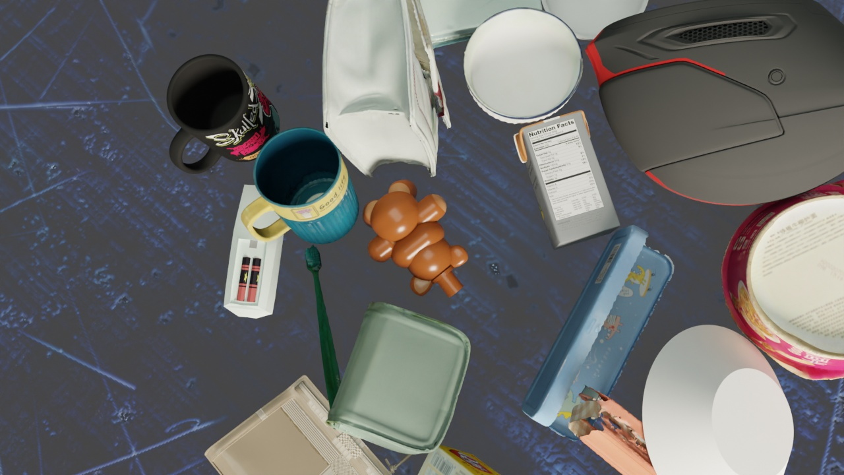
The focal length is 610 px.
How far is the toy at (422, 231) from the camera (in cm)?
62.1
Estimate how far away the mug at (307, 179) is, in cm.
60.0
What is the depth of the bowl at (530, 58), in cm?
62.8
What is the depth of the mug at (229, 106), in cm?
63.3
